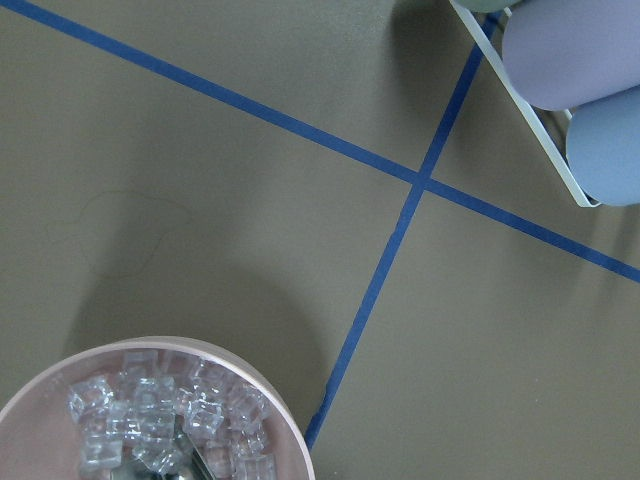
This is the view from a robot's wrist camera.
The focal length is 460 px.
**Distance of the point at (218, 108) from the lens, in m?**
That's 0.346 meters.

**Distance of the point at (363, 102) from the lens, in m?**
That's 0.353 meters.

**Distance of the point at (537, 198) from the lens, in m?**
That's 0.368 meters.

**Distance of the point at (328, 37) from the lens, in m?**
That's 0.347 meters.

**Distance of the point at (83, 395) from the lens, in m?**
That's 0.317 meters.

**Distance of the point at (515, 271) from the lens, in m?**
That's 0.372 meters.

